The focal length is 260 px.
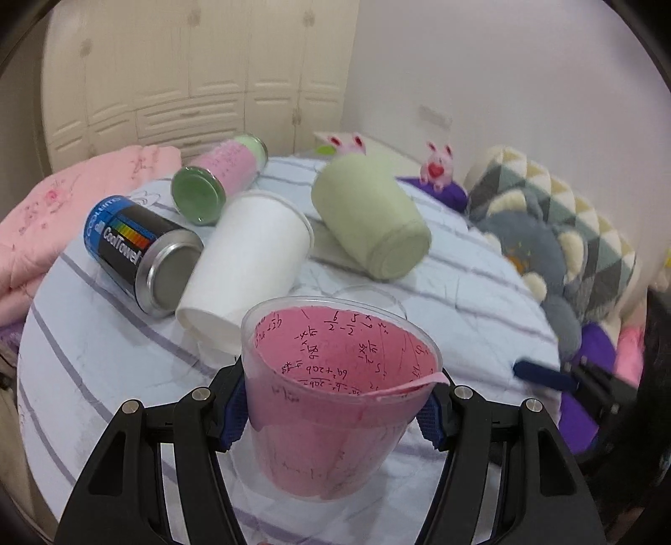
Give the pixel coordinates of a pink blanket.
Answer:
(50, 218)

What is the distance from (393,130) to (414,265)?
4.965ft

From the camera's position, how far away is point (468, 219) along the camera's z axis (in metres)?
0.806

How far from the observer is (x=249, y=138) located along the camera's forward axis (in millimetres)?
282

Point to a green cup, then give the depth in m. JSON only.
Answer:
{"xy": [373, 218], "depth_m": 0.185}

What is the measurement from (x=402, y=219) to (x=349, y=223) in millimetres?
43

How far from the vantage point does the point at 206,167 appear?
202 mm

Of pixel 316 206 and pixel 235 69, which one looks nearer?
pixel 316 206

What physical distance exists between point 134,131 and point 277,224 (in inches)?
73.37

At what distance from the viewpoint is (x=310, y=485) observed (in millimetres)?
73

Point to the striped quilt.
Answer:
(105, 377)

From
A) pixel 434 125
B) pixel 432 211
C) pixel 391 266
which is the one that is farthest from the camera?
pixel 434 125

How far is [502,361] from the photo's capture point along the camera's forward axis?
0.529 ft

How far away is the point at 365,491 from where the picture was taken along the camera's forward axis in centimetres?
9.6

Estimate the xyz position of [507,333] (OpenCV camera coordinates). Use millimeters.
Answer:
(154, 49, 182)

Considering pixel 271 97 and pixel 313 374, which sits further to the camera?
pixel 271 97

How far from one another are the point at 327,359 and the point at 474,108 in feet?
4.240

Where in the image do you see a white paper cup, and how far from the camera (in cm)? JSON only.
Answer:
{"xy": [252, 256], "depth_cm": 13.3}

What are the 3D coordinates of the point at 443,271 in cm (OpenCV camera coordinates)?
(10.9, -0.5, 23.2)

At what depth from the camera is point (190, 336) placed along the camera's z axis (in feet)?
0.489

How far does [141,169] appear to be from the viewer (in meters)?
0.786
